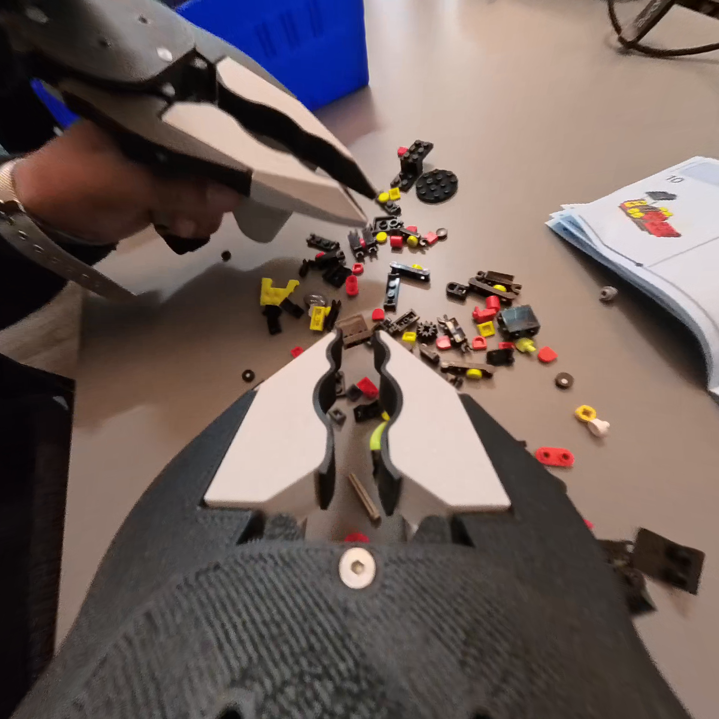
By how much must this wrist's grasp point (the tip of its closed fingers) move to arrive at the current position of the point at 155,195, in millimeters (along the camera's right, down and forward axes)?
(-111, -75, 11)

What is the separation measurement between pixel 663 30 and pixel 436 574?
432 millimetres

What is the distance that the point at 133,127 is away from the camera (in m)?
0.122

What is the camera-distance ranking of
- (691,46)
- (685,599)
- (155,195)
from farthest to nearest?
1. (691,46)
2. (155,195)
3. (685,599)

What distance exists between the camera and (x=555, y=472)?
14.6 cm

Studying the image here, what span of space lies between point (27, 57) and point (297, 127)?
0.348ft

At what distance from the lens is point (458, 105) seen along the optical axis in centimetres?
26.9

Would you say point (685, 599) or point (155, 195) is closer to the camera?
point (685, 599)

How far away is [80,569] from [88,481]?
2.02 inches

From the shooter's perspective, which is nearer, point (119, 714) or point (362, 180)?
point (119, 714)

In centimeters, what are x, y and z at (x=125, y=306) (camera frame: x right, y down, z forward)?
(-20.5, -4.6, 26.4)

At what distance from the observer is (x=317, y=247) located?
0.239 metres

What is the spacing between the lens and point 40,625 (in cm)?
16.9

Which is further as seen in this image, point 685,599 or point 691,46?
point 691,46

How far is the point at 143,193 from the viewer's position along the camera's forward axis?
163 millimetres

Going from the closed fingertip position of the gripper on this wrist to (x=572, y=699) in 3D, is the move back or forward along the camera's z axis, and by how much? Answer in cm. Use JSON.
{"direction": "back", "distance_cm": 11.5}

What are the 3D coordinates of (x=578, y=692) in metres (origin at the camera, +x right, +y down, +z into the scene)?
(0.028, 0.042, 0.038)

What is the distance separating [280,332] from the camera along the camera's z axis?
0.704 ft

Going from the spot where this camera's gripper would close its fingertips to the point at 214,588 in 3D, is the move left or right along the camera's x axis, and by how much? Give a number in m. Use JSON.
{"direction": "left", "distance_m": 0.023}

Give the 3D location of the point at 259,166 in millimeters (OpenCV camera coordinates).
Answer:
(-47, -90, 141)

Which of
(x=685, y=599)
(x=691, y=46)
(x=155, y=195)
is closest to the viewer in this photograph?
(x=685, y=599)

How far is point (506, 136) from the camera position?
241mm

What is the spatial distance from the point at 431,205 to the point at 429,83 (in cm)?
16.2

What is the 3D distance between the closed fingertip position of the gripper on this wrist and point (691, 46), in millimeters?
351

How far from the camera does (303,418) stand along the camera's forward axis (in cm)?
8.4

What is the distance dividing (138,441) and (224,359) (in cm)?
7.8

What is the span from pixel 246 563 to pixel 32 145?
994 mm
